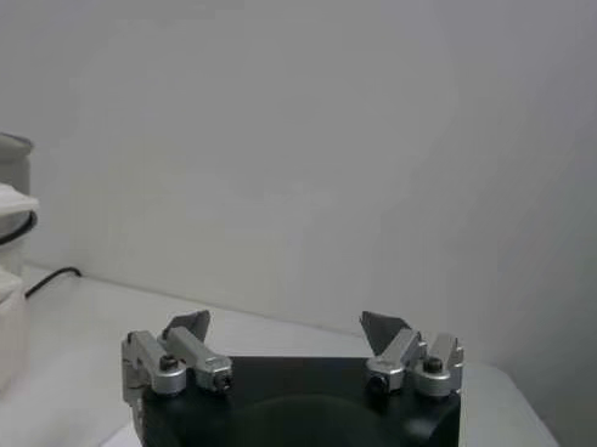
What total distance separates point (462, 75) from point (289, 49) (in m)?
0.21

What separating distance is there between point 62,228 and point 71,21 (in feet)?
1.01

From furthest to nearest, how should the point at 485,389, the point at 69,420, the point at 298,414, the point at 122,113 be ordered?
the point at 122,113, the point at 485,389, the point at 69,420, the point at 298,414

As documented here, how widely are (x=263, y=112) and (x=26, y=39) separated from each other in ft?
1.24

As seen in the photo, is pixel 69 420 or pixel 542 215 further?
pixel 542 215

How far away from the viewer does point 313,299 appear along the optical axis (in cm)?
56.4

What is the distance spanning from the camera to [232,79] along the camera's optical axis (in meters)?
0.52

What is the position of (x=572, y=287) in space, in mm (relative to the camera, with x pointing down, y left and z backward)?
(79, -335, -512)

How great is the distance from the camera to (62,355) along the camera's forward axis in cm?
41.1

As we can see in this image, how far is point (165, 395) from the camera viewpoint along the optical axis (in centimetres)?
13.7

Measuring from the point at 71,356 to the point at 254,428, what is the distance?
0.38 metres

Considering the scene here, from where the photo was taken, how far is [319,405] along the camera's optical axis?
0.448 feet

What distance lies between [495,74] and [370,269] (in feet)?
0.91

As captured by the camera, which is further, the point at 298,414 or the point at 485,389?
the point at 485,389

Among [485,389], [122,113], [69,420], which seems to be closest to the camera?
[69,420]

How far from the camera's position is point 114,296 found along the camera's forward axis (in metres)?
0.56

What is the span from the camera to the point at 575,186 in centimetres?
48.9

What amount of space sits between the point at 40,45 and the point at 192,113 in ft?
0.85

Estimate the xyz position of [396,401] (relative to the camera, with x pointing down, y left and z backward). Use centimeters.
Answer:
(6.3, -3.4, -14.3)

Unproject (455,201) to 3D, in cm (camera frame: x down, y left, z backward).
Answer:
(-2.8, -19.4, -51.1)

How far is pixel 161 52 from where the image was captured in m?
0.53

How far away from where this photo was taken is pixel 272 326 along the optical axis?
0.55 metres

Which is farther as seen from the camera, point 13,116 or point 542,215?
point 13,116
